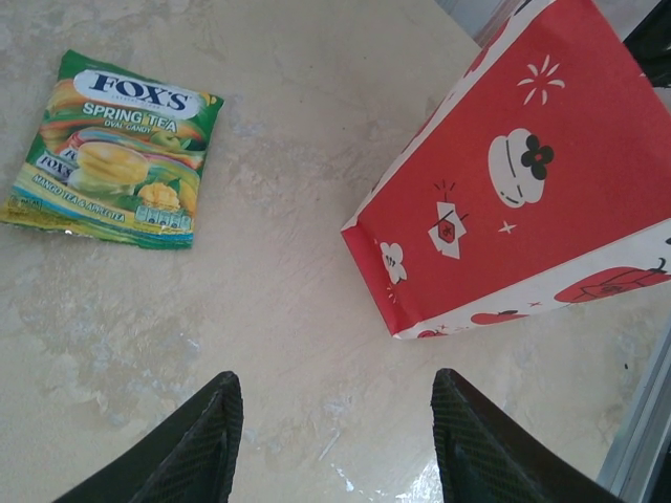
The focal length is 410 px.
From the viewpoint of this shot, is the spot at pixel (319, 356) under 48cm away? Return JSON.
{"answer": true}

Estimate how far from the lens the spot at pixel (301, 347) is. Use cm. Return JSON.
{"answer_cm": 33.7}

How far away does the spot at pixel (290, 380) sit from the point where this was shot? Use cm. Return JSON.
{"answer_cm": 32.5}

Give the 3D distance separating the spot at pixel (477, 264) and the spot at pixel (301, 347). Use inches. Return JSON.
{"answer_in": 6.3}

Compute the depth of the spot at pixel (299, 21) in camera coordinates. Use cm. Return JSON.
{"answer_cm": 47.8}

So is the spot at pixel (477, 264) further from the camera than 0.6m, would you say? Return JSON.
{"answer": false}

